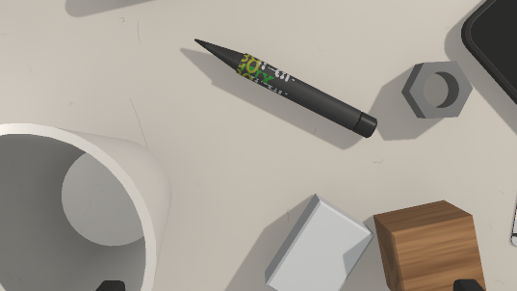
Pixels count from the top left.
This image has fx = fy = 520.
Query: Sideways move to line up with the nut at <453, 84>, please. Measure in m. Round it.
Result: 0.08 metres to the right.
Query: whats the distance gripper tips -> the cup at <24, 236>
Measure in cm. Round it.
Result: My estimate: 14 centimetres.
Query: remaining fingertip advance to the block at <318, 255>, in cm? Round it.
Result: 11 centimetres.
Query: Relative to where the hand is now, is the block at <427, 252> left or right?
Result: Easy: right.
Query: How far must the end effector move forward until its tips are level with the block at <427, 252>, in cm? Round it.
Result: Around 10 centimetres forward.
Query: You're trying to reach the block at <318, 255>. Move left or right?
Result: Right, I think.
